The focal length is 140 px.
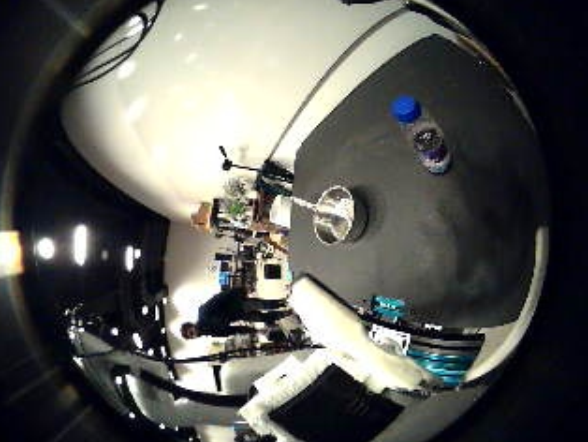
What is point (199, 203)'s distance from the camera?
8.268ft

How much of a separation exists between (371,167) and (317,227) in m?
0.28

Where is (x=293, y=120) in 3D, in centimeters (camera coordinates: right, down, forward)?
(-0.6, -62.7, 78.8)

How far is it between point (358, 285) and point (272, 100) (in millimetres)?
950

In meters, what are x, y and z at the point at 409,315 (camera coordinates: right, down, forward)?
(0.260, 0.216, 0.231)

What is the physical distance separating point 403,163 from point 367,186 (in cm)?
13.1

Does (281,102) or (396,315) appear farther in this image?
(281,102)

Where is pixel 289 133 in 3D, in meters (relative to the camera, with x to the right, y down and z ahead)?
(-0.032, -0.603, 0.903)

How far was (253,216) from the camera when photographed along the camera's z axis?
159.5 cm

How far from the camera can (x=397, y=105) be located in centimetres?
14.1

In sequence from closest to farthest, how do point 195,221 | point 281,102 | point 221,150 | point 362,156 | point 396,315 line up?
point 396,315 → point 362,156 → point 281,102 → point 221,150 → point 195,221

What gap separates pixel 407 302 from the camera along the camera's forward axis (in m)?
0.25

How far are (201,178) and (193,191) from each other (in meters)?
0.60

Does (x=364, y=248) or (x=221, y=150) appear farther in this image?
(x=221, y=150)

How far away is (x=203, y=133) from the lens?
87.8 centimetres

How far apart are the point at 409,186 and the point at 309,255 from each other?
0.47 metres

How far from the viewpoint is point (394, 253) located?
0.31 metres

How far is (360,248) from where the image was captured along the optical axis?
410 millimetres

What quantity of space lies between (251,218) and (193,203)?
186.3 centimetres

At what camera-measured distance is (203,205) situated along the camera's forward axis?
7.804 ft

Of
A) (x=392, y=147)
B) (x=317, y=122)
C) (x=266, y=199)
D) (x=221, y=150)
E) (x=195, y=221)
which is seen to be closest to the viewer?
(x=392, y=147)

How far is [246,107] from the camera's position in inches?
27.20

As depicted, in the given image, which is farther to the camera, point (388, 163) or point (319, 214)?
point (319, 214)
